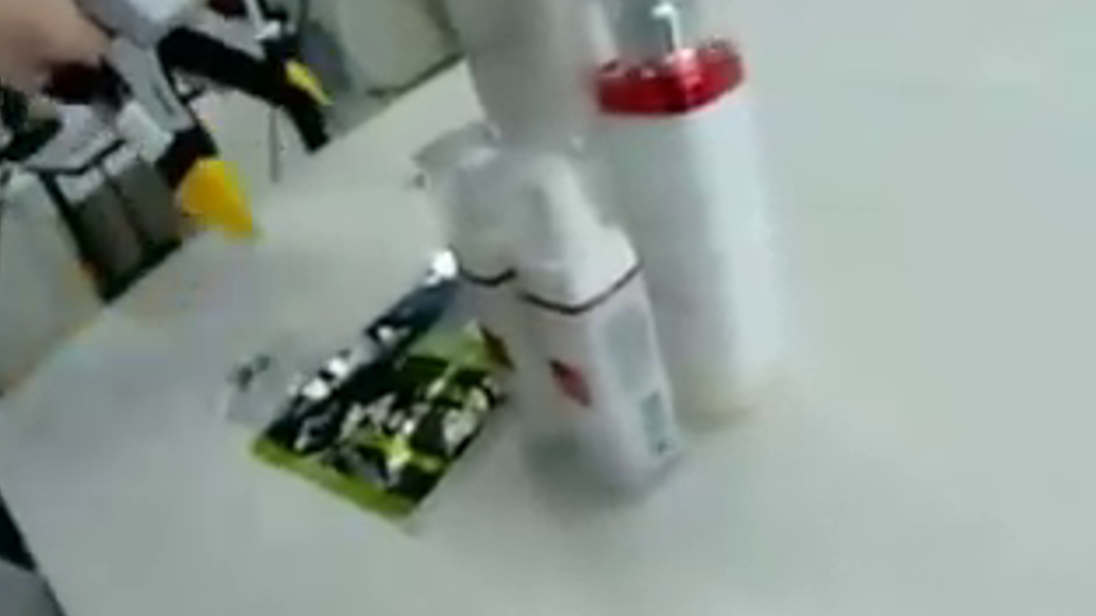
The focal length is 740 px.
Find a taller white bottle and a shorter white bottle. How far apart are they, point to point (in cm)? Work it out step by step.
Taller white bottle: at (677, 138), depth ≈ 19.5 cm
Shorter white bottle: at (583, 295), depth ≈ 19.7 cm
Offset in the image plane ≈ 5.2 cm
Depth offset = 19.7 - 19.5 = 0.2 cm
Distance = √(offset in the image plane² + depth offset²) = √(5.2² + 0.2²) = 5.2 cm
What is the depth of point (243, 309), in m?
0.472
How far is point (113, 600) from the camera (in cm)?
28.2
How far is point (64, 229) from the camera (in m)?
1.529
